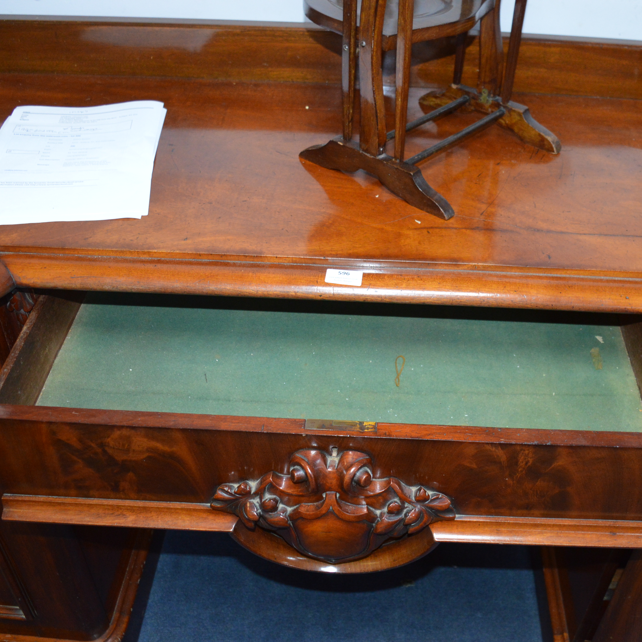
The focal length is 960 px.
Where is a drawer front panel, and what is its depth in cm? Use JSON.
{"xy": [392, 450], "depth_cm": 94.3}
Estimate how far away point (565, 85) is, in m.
1.346
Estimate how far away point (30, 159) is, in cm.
113.1
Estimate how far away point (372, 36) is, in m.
1.003
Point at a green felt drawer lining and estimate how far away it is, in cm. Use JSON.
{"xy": [347, 367], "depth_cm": 112.2}
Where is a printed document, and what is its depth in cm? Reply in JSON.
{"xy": [67, 166], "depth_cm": 112.0}
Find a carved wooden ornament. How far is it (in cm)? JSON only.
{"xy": [332, 504], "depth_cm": 97.8}
